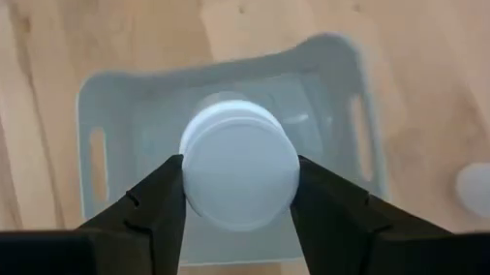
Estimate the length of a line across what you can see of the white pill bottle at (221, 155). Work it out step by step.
Real size ≈ 3.8 cm
Edge pixels: (182, 134), (293, 195)
Size in the image = √((293 - 182)² + (195 - 134)²) = 127 px
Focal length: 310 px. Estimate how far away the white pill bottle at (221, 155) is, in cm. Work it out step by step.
Depth = focal length × real size / size in the image = 310 × 3.8 / 127 = 9.3 cm
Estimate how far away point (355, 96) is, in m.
0.214
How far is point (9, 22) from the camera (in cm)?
33.9
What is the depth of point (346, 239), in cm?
6.7
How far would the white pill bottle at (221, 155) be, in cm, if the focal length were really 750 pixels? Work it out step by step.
Depth = focal length × real size / size in the image = 750 × 3.8 / 127 = 22.4 cm
